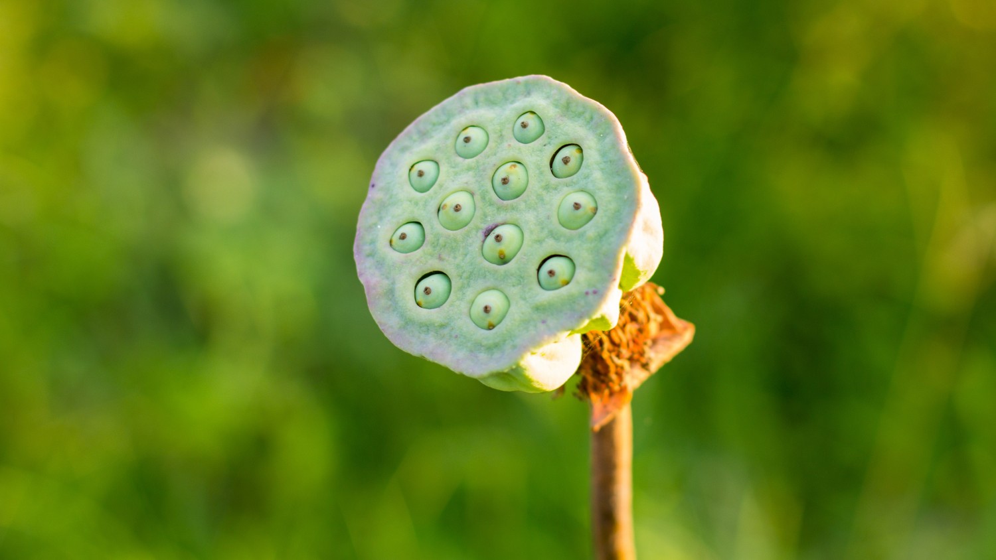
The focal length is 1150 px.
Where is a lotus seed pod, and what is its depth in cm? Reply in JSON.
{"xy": [485, 213], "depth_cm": 33.5}
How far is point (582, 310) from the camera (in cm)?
30.8
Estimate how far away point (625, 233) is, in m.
0.309
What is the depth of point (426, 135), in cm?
35.2
